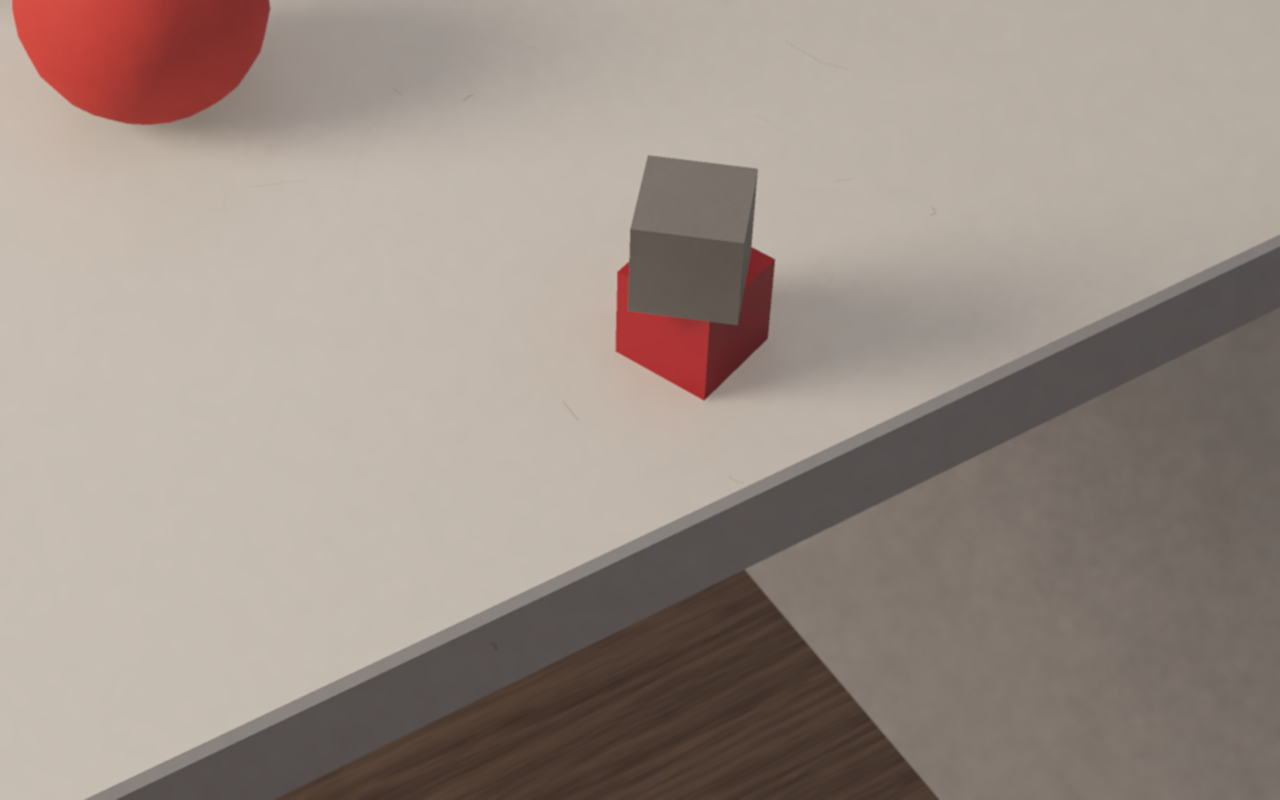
How far does the cube at column 691, row 239 lie from the point of view of this shot? about 512 mm
What would you say the width of the cube at column 691, row 239 is? about 27 mm
